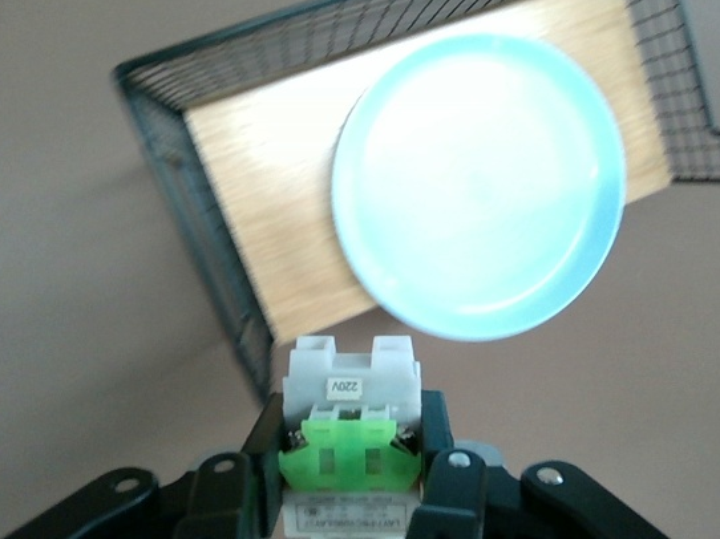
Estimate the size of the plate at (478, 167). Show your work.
Real size: about 18.3 cm
Opposite edges: (478, 35), (478, 339)
Size in the image = 339 - 35 = 304 px
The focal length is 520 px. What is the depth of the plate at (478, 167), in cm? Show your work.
Distance = focal length * real size / size in the image = 520 * 18.3 / 304 = 31.3 cm
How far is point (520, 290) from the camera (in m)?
0.34
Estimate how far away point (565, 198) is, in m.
0.34
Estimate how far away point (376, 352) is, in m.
0.14
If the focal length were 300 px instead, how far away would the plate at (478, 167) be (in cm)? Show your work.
Distance = focal length * real size / size in the image = 300 * 18.3 / 304 = 18.1 cm
